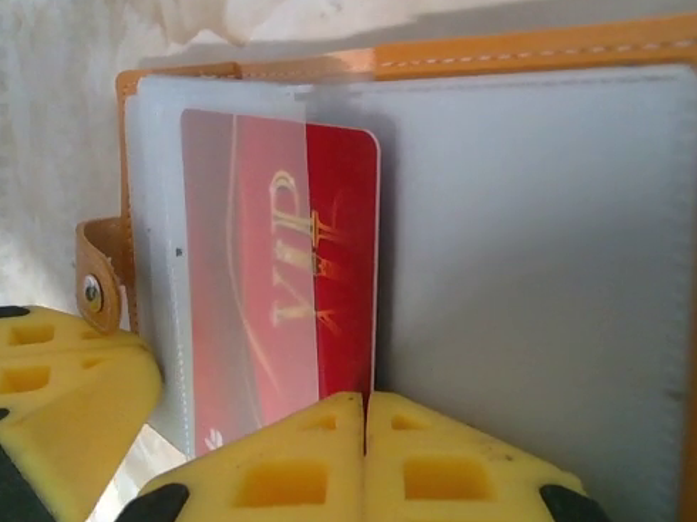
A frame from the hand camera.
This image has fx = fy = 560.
What's the along-axis gap between the gripper tips and the red VIP card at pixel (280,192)?
a. 10 mm
b. 21 mm
=> b. 21 mm
Tell me the horizontal and vertical moves to align the end effector with the red VIP card.
a. 15 mm left, 33 mm down
b. 15 mm left, 33 mm up
=> b. 15 mm left, 33 mm up
